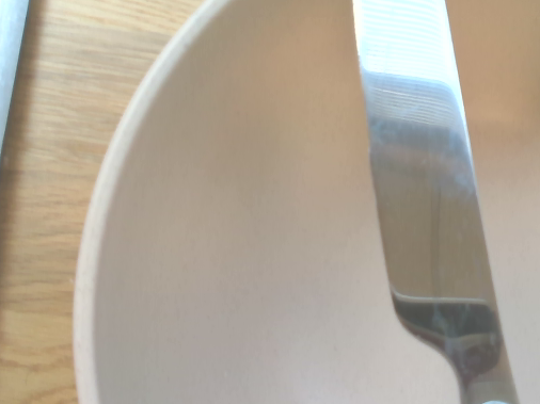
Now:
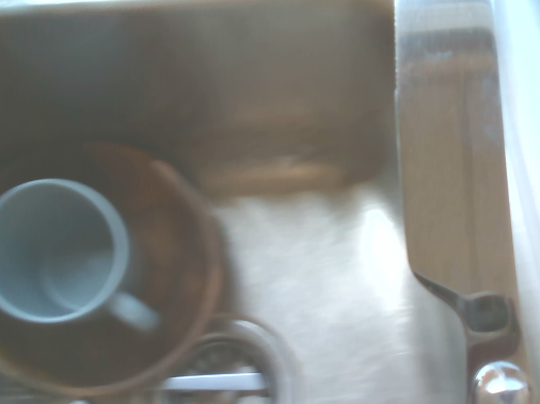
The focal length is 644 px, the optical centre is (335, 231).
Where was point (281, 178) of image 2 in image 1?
out of view
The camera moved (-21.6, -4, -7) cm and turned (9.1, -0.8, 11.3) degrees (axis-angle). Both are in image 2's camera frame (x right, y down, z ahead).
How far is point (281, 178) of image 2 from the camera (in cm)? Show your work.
Match in image 1: out of view, so can't triangulate
Estimated depth ~ 49.1 cm
